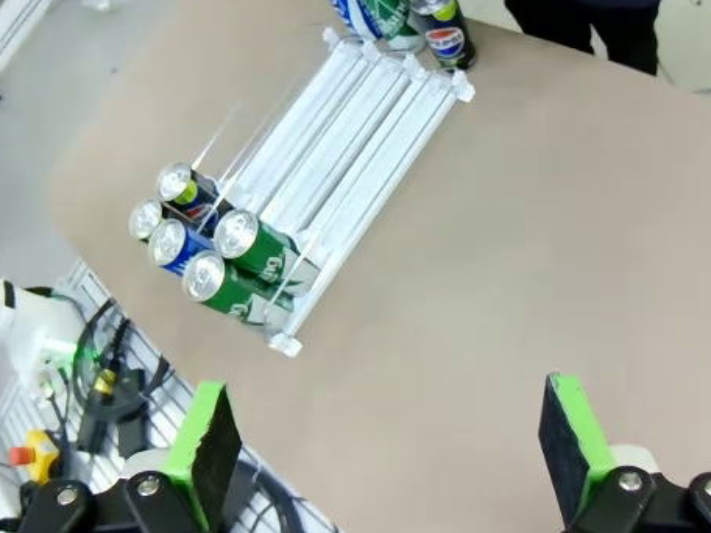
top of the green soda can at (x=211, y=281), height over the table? Roughly 5.7 inches
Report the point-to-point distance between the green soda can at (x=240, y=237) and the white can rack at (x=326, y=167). Roughly 7.9 inches
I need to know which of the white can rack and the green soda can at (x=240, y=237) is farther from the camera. The white can rack
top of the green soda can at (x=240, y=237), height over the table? Roughly 5.7 inches
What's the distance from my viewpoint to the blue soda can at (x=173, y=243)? Roughly 21.7 inches
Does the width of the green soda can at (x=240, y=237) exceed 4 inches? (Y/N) N
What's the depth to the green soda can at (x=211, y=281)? Roughly 20.3 inches
